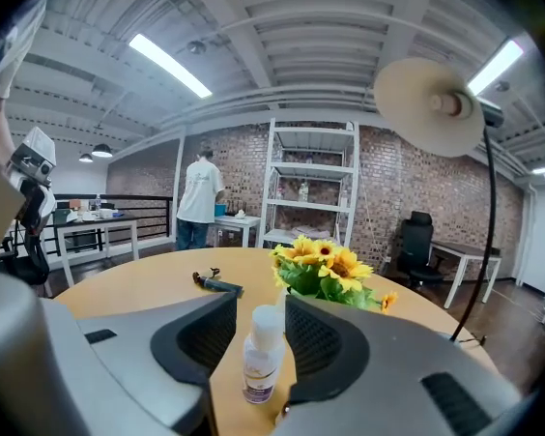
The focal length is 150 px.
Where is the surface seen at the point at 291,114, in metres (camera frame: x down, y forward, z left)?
(-1.738, 2.157, -0.331)

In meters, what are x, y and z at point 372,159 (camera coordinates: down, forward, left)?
(-0.893, 1.897, -1.518)

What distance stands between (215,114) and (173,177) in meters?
1.673

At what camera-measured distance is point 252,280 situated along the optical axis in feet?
1.361

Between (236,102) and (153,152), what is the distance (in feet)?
9.526

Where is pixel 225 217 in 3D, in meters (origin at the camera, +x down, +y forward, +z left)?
(-0.015, 1.917, 0.637)

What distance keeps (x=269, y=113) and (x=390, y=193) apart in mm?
2373

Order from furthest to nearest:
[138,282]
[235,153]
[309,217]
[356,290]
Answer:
[235,153], [309,217], [138,282], [356,290]

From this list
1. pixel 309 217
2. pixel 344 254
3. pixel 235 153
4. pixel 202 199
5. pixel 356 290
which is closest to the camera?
pixel 356 290

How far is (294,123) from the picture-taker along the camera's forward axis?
2.177m

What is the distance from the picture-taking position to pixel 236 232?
2.548 meters

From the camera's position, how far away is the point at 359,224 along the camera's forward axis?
6.551ft

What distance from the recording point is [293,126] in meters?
2.184

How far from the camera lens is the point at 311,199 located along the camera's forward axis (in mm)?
2174

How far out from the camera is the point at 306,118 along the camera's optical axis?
209.9 centimetres

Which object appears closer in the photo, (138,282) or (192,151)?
(138,282)

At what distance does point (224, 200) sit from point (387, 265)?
2931 millimetres

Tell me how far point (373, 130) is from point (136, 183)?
231.30 inches

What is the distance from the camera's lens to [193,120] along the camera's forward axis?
8.426ft

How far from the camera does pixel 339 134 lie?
1.457 meters

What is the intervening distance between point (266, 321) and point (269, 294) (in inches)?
11.01

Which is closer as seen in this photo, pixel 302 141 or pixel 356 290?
pixel 356 290

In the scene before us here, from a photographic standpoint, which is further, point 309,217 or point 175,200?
point 175,200
